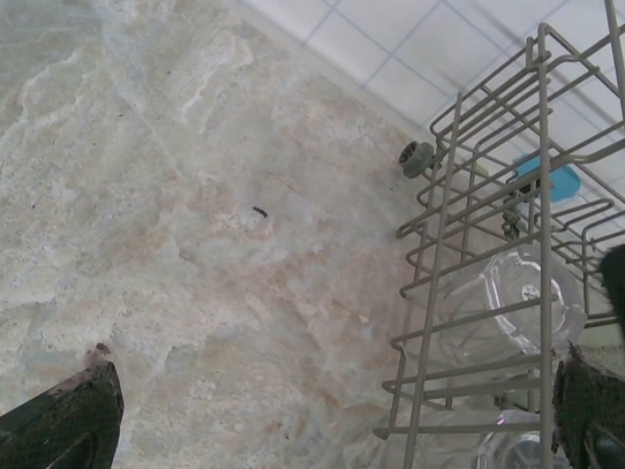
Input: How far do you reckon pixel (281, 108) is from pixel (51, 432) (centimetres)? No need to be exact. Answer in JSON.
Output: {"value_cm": 34}
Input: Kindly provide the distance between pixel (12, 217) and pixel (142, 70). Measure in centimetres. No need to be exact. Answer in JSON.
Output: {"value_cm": 14}
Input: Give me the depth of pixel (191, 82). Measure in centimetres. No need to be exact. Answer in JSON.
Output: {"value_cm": 35}
